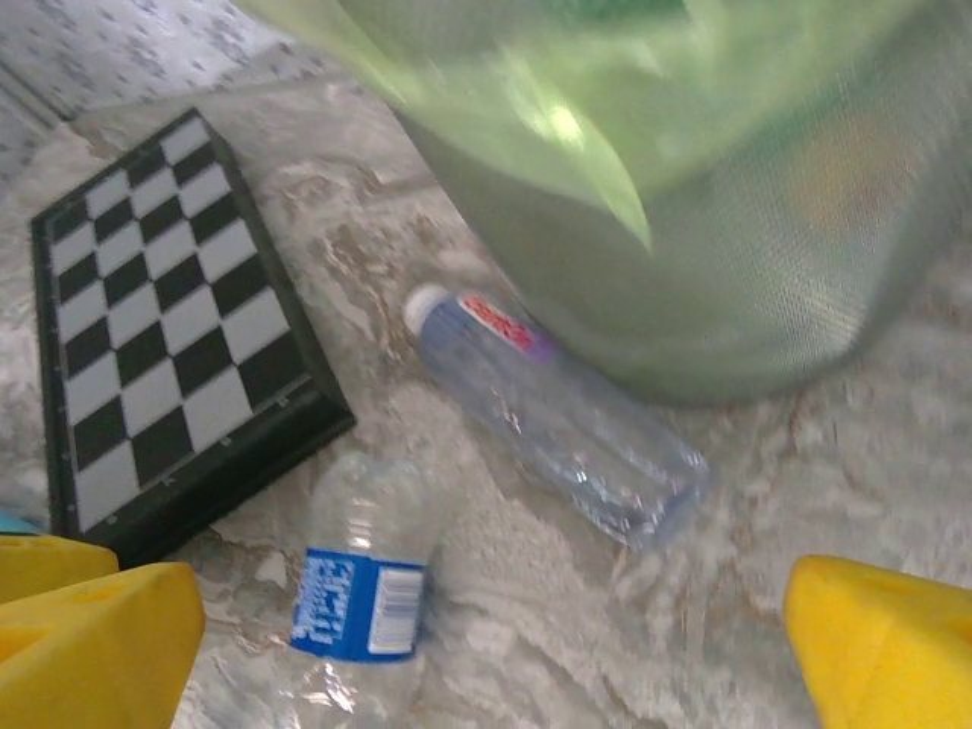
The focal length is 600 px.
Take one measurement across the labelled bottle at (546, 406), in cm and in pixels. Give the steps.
Actual size ≈ 5.2 cm
Opposite edges: (512, 448), (582, 364)
Size in the image = √((582 - 512)² + (448 - 364)²) = 109 px
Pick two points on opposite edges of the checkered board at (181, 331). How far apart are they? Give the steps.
Actual size ≈ 18.7 cm
Opposite edges: (44, 395), (288, 282)
Size in the image = √((288 - 44)² + (395 - 282)²) = 269 px
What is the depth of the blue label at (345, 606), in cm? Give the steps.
Actual size ≈ 5.2 cm
Opposite edges: (298, 599), (418, 618)
Size in the image = √((418 - 298)² + (618 - 599)²) = 121 px
Depth = focal length × actual size / size in the image = 600 × 5.2 / 121 = 25.8 cm
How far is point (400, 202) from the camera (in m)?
0.43
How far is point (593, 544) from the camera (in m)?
0.28
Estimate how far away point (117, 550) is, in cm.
33.4
